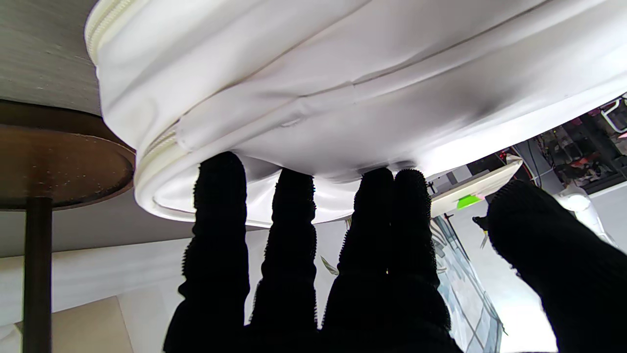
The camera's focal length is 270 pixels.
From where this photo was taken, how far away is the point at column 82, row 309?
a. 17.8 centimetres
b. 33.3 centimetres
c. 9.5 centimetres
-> b
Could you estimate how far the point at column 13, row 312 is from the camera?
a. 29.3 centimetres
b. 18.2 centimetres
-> a
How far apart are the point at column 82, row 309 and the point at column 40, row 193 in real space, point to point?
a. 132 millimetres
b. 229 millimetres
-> b
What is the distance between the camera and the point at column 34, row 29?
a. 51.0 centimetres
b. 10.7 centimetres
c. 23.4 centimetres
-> b
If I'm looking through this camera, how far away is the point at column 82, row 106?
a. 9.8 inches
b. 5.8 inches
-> b
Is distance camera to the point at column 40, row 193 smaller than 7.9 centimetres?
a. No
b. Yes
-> a
